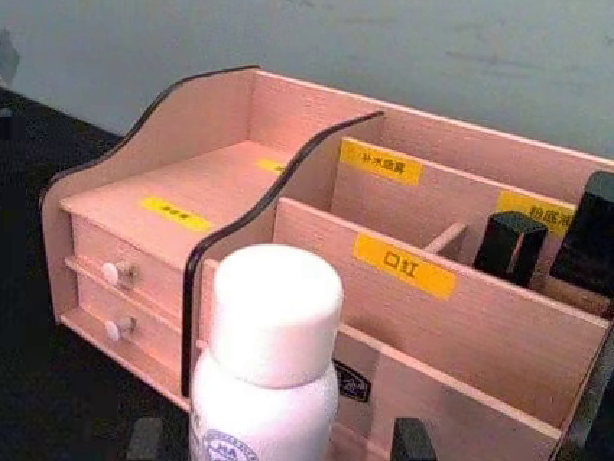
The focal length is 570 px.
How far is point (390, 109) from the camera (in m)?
0.359
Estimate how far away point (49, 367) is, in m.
0.324
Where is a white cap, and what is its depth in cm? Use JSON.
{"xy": [276, 318], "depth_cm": 14.0}
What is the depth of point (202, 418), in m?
0.161
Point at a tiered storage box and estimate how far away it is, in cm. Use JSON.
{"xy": [126, 184], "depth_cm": 34.7}
